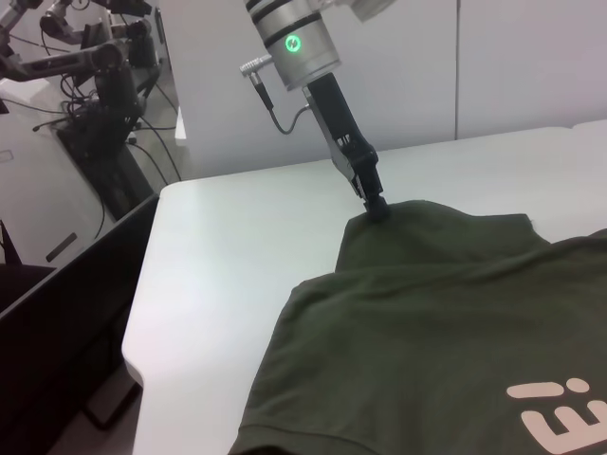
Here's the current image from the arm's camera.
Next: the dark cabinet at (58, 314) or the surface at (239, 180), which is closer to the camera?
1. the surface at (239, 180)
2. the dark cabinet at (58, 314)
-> 2. the dark cabinet at (58, 314)
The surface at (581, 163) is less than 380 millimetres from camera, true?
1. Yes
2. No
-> 2. No
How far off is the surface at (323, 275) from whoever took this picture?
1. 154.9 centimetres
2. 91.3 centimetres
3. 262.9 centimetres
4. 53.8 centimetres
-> 4. 53.8 centimetres
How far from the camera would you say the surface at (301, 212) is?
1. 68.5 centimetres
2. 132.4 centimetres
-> 1. 68.5 centimetres
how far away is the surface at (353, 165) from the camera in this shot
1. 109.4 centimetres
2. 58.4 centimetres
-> 2. 58.4 centimetres
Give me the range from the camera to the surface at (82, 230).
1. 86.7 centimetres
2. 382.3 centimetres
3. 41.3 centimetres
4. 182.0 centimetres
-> 4. 182.0 centimetres
